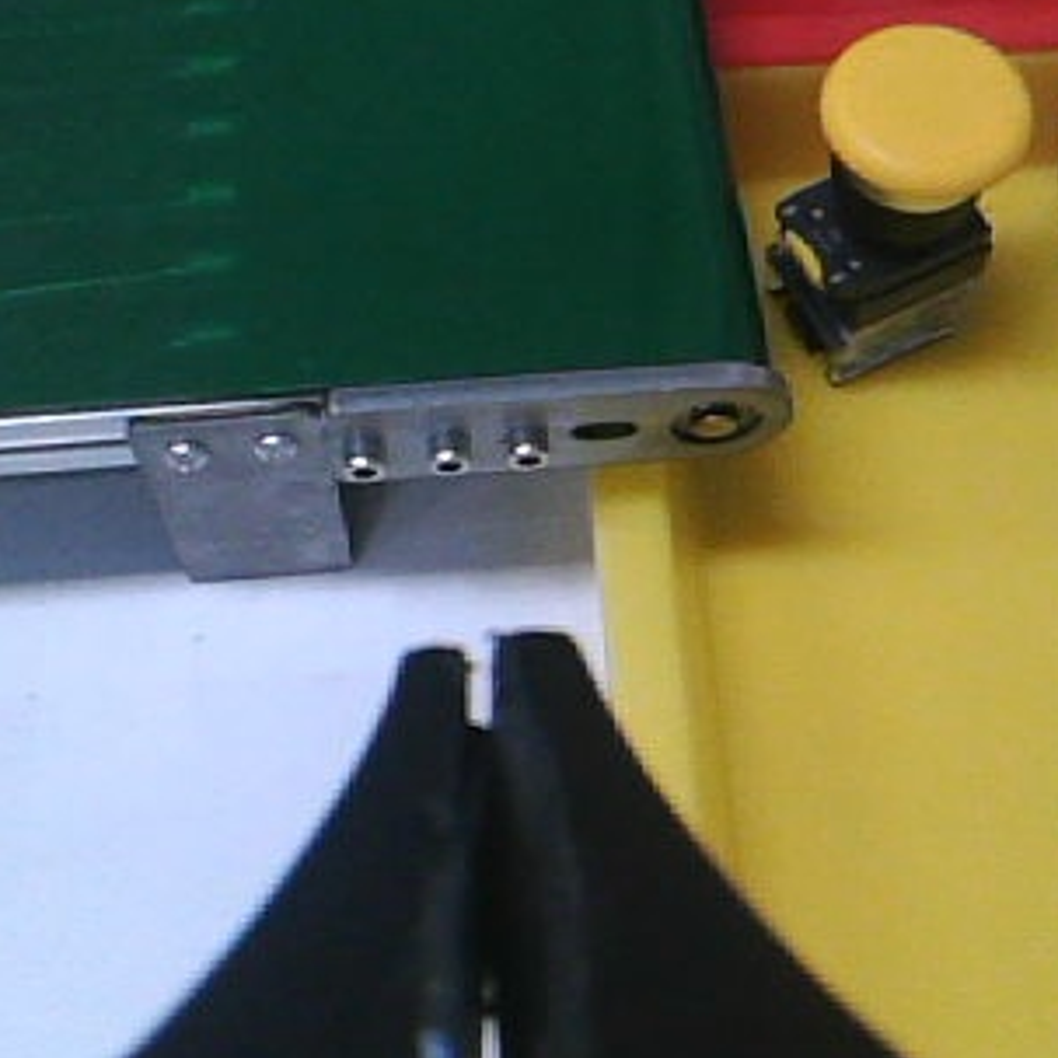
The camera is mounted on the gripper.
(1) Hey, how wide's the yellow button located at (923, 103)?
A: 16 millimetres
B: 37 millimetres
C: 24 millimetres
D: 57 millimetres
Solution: B
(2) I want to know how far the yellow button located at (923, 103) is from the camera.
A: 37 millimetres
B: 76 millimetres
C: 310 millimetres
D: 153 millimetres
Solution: C
